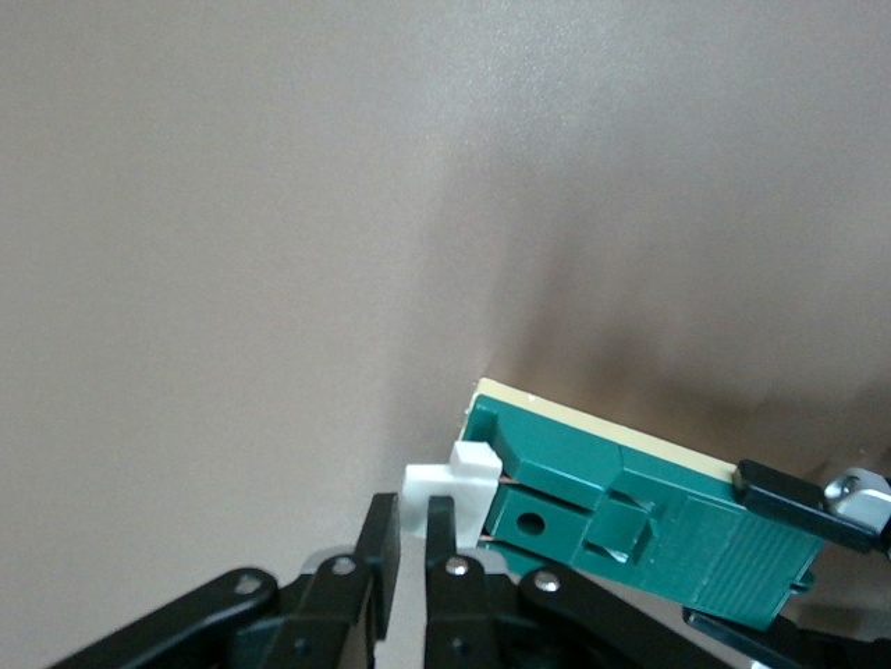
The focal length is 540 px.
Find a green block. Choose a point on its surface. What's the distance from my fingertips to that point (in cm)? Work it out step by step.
Where the fingertips would meet: at (413, 533), depth ≈ 16.4 cm
Green block: at (592, 502), depth ≈ 15.7 cm
Ahead = object depth − fingertip depth = 15.7 − 16.4 = -0.7 cm
Right of the fingertips ≈ 5.3 cm
Down from the fingertips ≈ -1.1 cm
Total distance = √(ahead² + right² + down²) = √((-0.7)² + 5.3² + (-1.1)²) = 5.5 cm
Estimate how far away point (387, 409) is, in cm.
21.4
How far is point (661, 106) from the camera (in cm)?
16.6
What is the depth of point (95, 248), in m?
0.225
